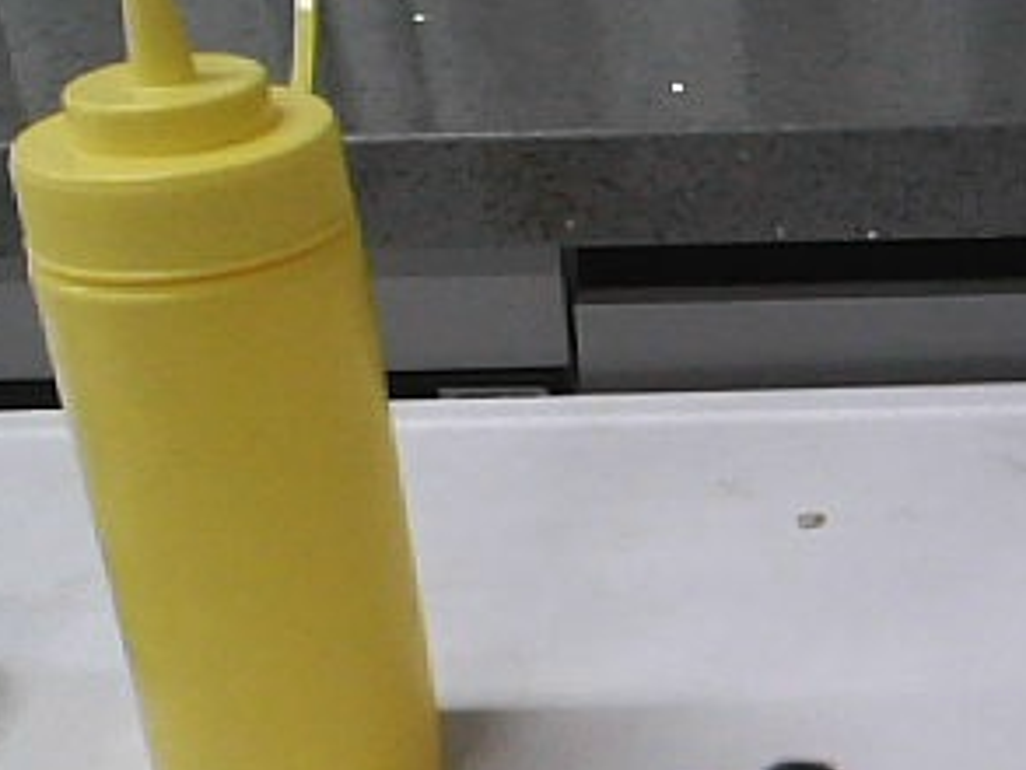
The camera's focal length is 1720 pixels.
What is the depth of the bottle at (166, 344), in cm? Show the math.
True size ≈ 6.2 cm
Endpoints: (51, 359), (377, 318)
Apparent size = √((377 - 51)² + (359 - 318)²) = 329 px
Depth = focal length · true size / apparent size = 1720 · 6.2 / 329 = 32.4 cm
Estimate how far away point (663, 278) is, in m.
0.609
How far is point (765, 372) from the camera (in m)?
0.608
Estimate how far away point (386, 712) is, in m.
0.368
